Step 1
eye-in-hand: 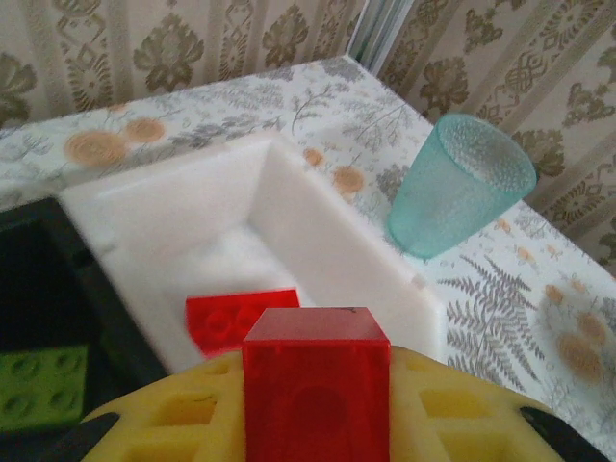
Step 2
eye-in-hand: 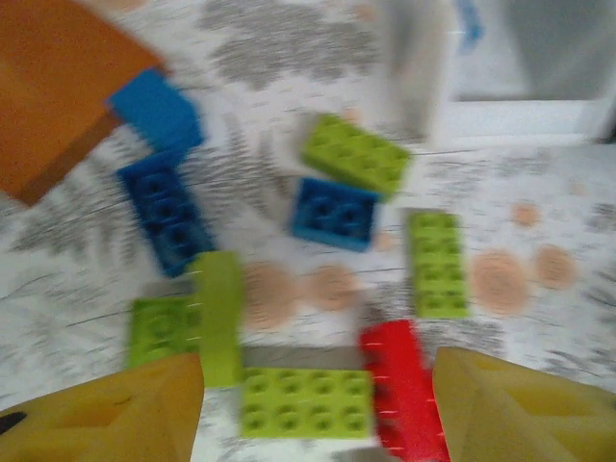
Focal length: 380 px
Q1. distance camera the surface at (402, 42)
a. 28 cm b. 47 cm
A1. a.

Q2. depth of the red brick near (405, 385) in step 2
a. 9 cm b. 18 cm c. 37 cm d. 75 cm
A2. b.

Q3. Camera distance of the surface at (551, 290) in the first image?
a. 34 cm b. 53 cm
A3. a.

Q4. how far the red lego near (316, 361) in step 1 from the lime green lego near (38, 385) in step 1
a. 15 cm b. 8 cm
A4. a.

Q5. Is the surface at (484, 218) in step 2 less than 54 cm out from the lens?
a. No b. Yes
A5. b.

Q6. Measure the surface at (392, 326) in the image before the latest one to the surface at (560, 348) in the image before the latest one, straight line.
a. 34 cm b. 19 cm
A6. b.

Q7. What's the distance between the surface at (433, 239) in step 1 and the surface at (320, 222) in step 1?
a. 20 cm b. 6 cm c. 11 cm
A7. c.

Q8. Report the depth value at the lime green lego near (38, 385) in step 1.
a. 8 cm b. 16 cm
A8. b.

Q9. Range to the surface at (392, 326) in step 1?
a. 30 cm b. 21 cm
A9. b.

